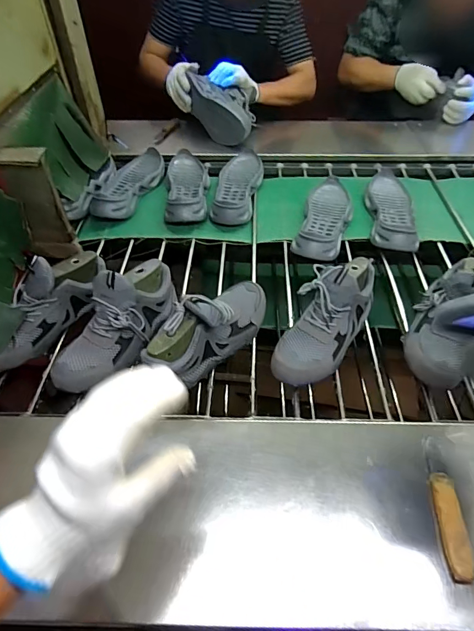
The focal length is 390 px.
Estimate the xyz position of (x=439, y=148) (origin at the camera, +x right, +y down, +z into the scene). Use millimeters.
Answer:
(665, -551, 1289)

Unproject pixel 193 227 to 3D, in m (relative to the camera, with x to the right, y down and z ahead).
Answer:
(-0.102, -0.207, 0.922)

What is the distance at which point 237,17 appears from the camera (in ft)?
3.990

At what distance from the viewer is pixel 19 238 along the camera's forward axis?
77.1 centimetres

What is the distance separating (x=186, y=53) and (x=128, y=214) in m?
0.736

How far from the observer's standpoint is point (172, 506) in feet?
1.776

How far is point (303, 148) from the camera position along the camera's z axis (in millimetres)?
1434

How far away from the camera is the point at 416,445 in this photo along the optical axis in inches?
21.10

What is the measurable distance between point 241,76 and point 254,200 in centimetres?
40.7

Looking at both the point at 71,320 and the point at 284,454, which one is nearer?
the point at 284,454

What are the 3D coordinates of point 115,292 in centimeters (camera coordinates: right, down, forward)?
(-19.1, -3.6, 61.4)

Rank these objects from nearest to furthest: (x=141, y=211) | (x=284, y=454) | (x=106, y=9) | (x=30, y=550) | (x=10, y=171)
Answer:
(x=30, y=550), (x=284, y=454), (x=10, y=171), (x=141, y=211), (x=106, y=9)

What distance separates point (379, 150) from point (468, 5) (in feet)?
1.431

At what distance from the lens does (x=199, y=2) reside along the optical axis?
46.22 inches

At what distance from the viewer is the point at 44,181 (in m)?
0.717

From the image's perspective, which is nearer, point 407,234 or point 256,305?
point 256,305

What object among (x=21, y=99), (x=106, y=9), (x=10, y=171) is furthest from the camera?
(x=106, y=9)

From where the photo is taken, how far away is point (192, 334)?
1.948 feet

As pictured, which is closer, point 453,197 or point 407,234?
point 407,234

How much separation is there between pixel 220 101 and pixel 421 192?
59.4cm

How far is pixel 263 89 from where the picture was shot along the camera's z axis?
4.287 feet

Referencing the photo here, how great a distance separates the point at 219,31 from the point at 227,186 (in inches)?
24.03

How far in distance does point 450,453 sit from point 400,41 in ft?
4.376
